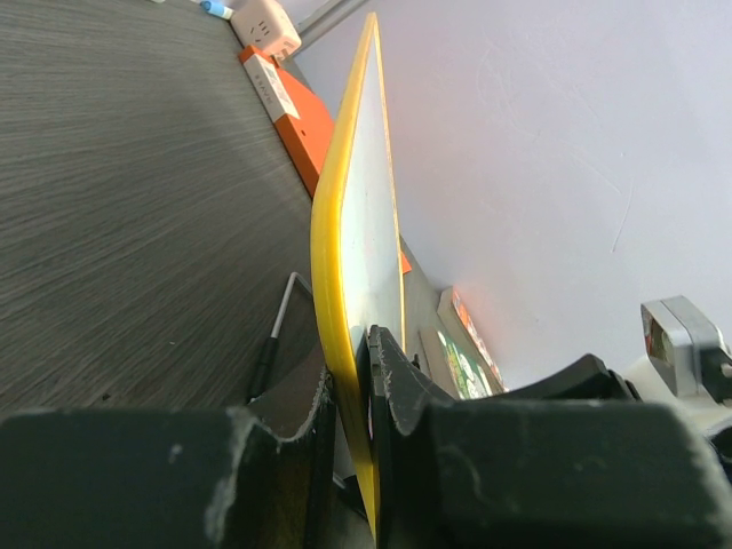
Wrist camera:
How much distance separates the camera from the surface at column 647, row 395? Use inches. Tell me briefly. It's roughly 9.8in from the lens.
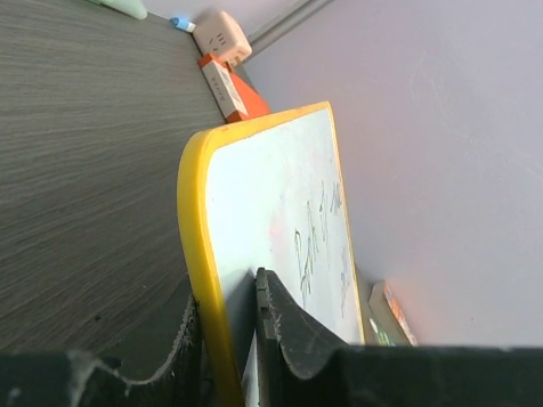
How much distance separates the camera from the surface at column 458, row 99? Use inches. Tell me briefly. It's roughly 30.9in from the lens.
